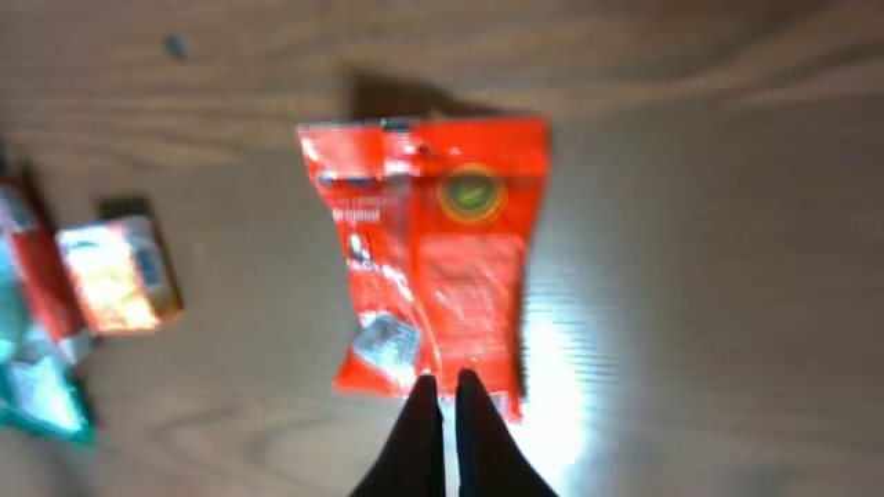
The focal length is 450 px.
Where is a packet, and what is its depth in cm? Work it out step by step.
Location: (112, 254)
Edges: (102, 223), (137, 332)
Apparent size = √((137 − 102)² + (332 − 223)²) = 114 px
Actual size ≈ 7.6 cm
Distance = focal length × actual size / apparent size = 450 × 7.6 / 114 = 30.0 cm
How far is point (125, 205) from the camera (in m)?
0.302
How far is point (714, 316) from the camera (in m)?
0.215
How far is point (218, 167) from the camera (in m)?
0.271
